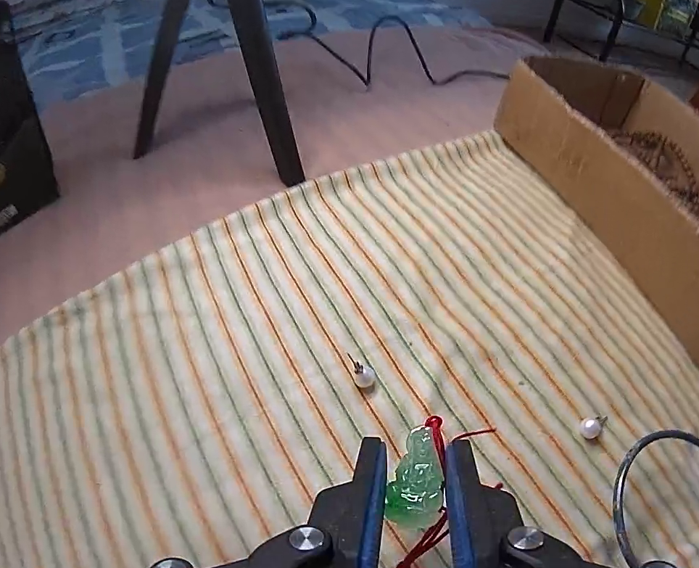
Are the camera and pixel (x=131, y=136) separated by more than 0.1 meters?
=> Yes
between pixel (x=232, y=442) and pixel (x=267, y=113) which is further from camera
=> Pixel (x=267, y=113)
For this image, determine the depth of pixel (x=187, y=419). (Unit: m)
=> 0.161 meters
